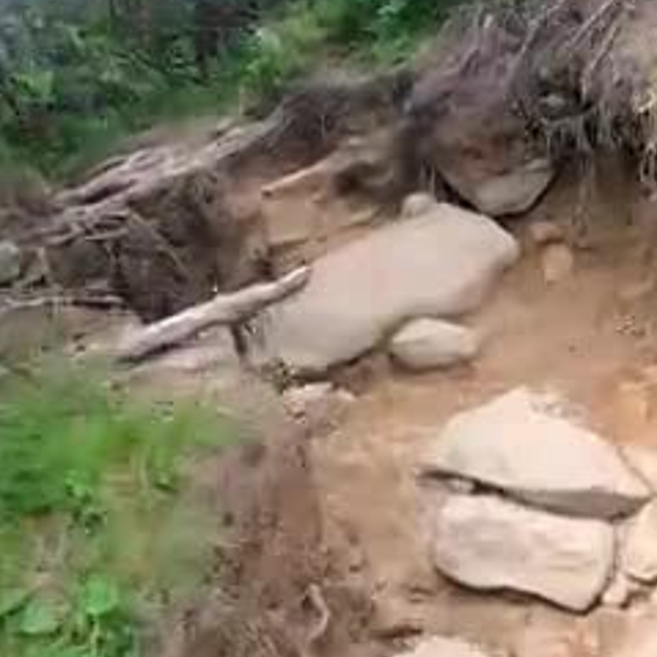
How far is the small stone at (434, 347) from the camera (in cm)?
477.3
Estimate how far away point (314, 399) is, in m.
4.65
